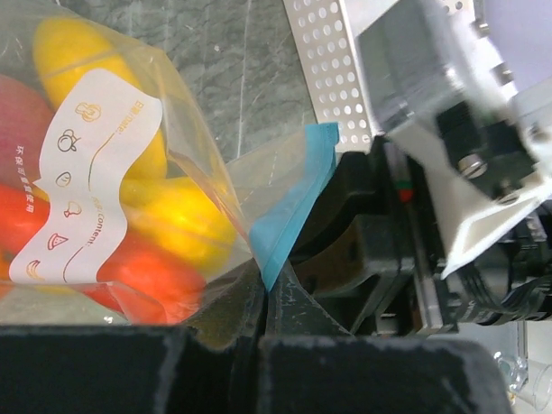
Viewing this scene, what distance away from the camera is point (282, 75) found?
0.395 meters

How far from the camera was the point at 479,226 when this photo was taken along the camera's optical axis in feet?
0.382

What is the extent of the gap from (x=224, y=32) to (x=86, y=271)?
243mm

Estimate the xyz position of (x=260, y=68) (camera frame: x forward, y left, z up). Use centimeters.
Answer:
(37.9, 1.5, 13.4)

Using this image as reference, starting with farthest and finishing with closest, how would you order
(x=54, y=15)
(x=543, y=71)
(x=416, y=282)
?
(x=543, y=71) → (x=54, y=15) → (x=416, y=282)

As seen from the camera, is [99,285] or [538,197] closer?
[538,197]

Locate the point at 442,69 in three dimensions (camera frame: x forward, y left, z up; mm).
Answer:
(90, -39, 32)

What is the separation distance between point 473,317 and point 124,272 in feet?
0.583

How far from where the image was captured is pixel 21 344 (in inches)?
1.34

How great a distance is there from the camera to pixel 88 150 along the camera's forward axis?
0.231 metres

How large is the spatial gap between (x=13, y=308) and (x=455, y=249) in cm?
25.8

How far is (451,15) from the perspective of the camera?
3.92 inches

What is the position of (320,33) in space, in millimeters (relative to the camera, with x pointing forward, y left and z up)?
(361, -42, 161)

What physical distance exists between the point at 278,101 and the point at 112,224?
0.227 meters

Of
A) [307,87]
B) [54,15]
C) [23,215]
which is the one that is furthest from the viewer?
[307,87]

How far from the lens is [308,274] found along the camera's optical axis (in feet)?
0.536

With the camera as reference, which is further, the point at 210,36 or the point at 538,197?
the point at 210,36

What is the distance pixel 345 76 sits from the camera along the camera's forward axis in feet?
1.180

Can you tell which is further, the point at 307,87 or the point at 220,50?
the point at 307,87

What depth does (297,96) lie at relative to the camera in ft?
1.338

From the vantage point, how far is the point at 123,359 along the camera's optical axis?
0.033 meters

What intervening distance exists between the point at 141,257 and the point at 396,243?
149 millimetres
